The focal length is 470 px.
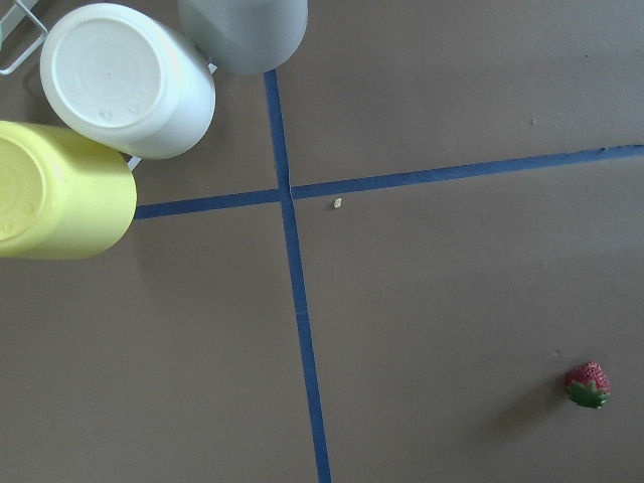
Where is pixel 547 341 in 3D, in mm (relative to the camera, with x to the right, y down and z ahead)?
(186, 81, 386)

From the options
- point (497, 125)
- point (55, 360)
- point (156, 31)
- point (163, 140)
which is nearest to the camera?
point (156, 31)

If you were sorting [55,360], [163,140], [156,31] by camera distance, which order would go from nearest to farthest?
[156,31]
[163,140]
[55,360]

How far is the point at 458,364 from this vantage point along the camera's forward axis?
1.243 feet

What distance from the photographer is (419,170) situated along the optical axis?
1.207 ft

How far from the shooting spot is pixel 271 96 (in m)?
0.353

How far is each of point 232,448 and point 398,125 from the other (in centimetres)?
28.2

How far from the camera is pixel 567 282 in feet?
1.265

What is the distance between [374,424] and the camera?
374mm

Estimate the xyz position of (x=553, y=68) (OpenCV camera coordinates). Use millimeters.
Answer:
(186, -141, 376)

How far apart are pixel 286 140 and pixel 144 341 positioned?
185 mm

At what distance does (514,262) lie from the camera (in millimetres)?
380

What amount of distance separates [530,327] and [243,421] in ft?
0.798

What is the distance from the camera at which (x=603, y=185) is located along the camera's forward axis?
38.5 cm

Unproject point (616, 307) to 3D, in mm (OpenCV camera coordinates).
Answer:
(246, 53, 392)

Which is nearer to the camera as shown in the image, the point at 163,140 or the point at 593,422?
the point at 163,140

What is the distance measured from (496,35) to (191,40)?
242mm

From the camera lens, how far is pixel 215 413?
35.9cm

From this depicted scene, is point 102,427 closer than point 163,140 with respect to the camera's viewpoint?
No

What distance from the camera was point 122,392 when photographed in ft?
1.152

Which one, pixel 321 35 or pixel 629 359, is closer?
pixel 321 35

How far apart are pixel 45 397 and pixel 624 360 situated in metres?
0.463

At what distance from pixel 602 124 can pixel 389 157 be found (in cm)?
18.0
